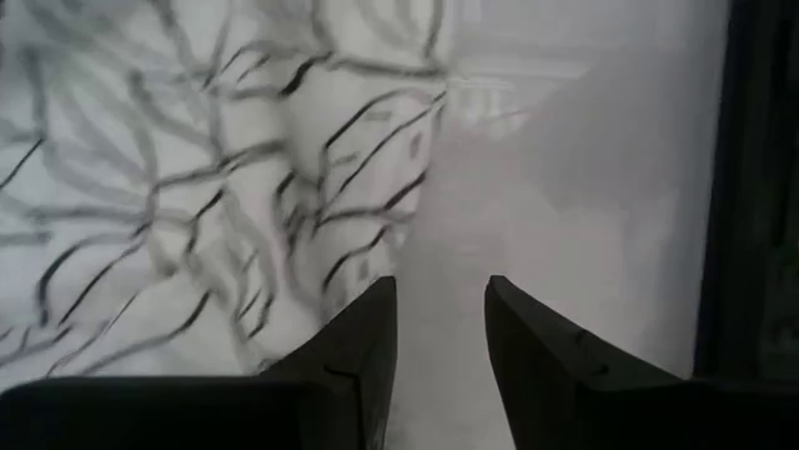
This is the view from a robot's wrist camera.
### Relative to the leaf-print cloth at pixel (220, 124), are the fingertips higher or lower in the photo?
Lower.

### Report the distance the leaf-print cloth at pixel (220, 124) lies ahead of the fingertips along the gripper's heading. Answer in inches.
About 1.4 inches.

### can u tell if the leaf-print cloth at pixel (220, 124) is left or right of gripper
Left.

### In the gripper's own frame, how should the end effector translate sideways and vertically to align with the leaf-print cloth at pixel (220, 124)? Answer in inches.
2.7 inches to the left / 1.6 inches up.

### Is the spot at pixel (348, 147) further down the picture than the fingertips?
No.

